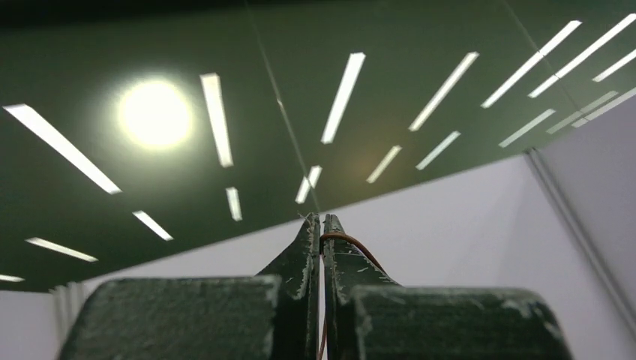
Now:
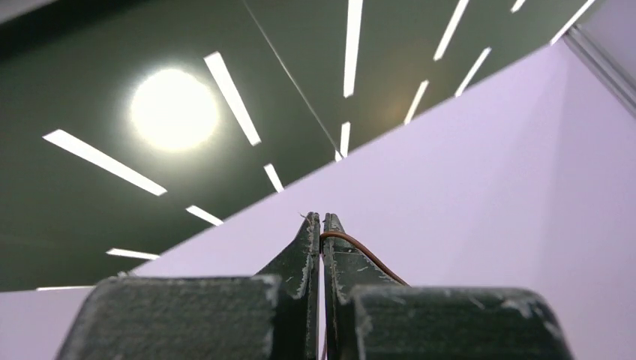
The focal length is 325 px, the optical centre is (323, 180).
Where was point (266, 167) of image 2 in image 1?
[229, 190]
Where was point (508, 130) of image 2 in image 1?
[455, 206]
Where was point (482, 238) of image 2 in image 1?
hidden
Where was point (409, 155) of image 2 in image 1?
[367, 208]
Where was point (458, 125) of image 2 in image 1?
[415, 191]
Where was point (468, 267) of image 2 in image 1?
hidden
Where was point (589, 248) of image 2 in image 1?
hidden
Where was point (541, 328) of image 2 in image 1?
on the gripper
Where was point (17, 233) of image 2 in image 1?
out of view
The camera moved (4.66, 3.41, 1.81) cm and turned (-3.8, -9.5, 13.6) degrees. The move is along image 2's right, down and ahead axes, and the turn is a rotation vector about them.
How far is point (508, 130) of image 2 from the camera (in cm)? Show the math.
Same point in image 1: (455, 206)
Lens distortion: small
Without the rotation = (455, 206) rotated by (3.8, 9.5, -13.6) degrees = (523, 145)
Parallax in x = 523 − 508 = 15 px
Pixels from centre = 523 − 323 = 200 px
Depth = (focal length × move right − pixels from centre × move ahead) / parallax = (325 × 4.66 − 200 × 1.81) / 15 = (1514.5 − 362) / 15 = 1152.5 / 15 = 76.8 cm
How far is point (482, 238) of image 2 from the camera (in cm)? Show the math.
Same point in image 1: hidden, so can't triangulate
Depth by eye ≈ 70.1 cm
